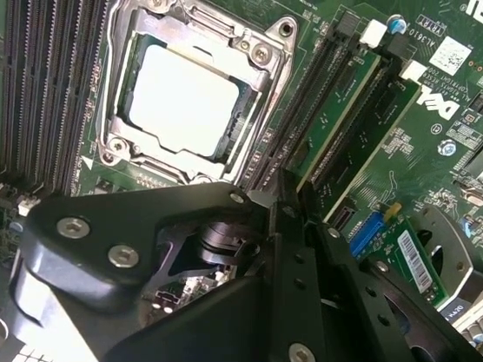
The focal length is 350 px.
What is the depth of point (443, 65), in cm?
14.6
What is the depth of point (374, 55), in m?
0.136
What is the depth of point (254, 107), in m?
0.157
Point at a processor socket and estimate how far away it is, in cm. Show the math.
Pixel: (192, 90)
Edges: (105, 80), (274, 104)
Apparent size = √((274 − 105)² + (104 − 80)²) = 171 px
True size ≈ 7.8 cm
Depth = focal length × true size ÷ apparent size = 350 × 7.8 ÷ 171 = 16.0 cm
